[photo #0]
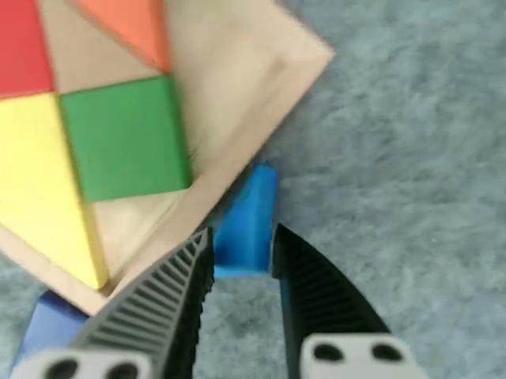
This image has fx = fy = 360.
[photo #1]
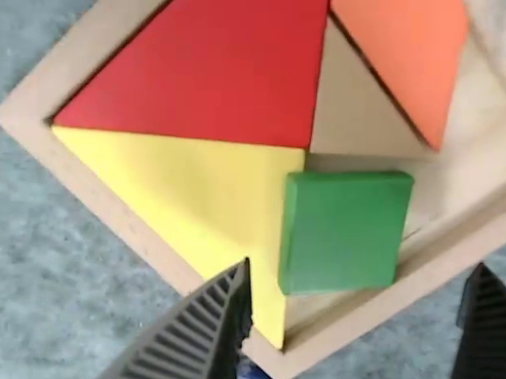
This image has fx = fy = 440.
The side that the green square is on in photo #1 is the right.
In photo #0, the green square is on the left.
